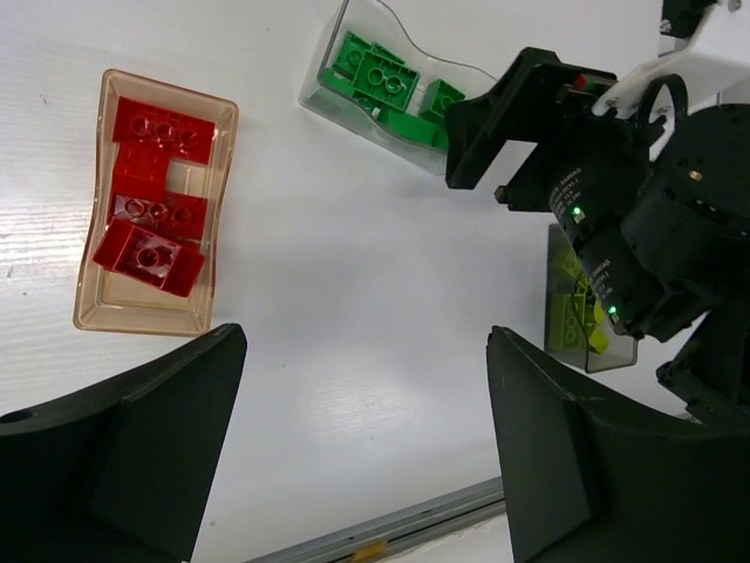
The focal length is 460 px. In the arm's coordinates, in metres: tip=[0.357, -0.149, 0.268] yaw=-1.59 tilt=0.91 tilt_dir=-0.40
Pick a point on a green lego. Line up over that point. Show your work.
Green lego: pixel (441, 96)
Where the gripper would land: (232, 288)
Gap right in the picture ≈ 0.182 m
Gap up in the picture ≈ 0.175 m
Picture right, in the arm's axes = (cos(yaw), sin(yaw)) = (cos(-1.59), sin(-1.59)) = (-0.019, -1.000)
Picture up, in the arm's axes = (-sin(yaw), cos(yaw)) = (1.000, -0.019)
Move = gap right * picture right + gap up * picture up = 0.182 * (-0.019, -1.000) + 0.175 * (1.000, -0.019) = (0.172, -0.185) m
Target = tip + move = (0.357, -0.149) + (0.172, -0.185) = (0.529, -0.334) m
Distance to move = sqrt(0.172^2 + (-0.185)^2) = 0.253 m
Already lined up (within 0.02 m)? 0.253 >= 0.02, so no
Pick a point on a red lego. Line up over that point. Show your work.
Red lego: pixel (134, 252)
Where the gripper would land: (232, 288)
Gap right in the picture ≈ -0.071 m
Gap up in the picture ≈ 0.028 m
Picture right, in the arm's axes = (cos(yaw), sin(yaw)) = (cos(-1.59), sin(-1.59)) = (-0.019, -1.000)
Picture up, in the arm's axes = (-sin(yaw), cos(yaw)) = (1.000, -0.019)
Move = gap right * picture right + gap up * picture up = -0.071 * (-0.019, -1.000) + 0.028 * (1.000, -0.019) = (0.029, 0.070) m
Target = tip + move = (0.357, -0.149) + (0.029, 0.070) = (0.386, -0.079) m
Distance to move = sqrt(0.029^2 + 0.070^2) = 0.076 m
Already lined up (within 0.02 m)? 0.076 >= 0.02, so no
